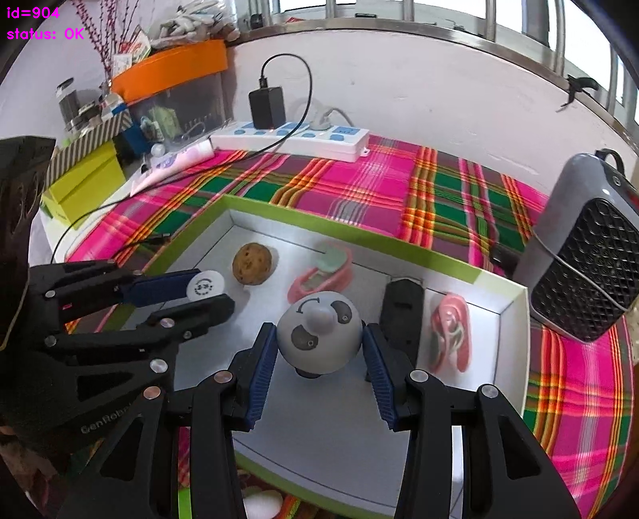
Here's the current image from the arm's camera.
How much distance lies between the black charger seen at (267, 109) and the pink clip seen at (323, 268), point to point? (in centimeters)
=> about 28.3 cm
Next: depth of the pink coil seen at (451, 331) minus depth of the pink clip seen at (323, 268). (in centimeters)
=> about -2.8 cm
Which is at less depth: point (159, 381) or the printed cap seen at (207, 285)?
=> point (159, 381)
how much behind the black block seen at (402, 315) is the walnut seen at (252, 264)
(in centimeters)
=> about 2.9 cm
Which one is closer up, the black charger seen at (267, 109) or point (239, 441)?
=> point (239, 441)
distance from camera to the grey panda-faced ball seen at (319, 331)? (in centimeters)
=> about 11.0 cm
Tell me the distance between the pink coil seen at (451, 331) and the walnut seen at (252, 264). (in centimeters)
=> about 13.0 cm
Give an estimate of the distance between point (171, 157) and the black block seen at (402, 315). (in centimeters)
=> about 37.3 cm
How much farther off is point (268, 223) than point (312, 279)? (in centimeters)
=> about 4.1 cm
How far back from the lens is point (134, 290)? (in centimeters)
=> about 11.4 cm
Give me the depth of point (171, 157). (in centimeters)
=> about 29.9 cm
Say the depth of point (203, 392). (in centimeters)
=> about 6.6 cm
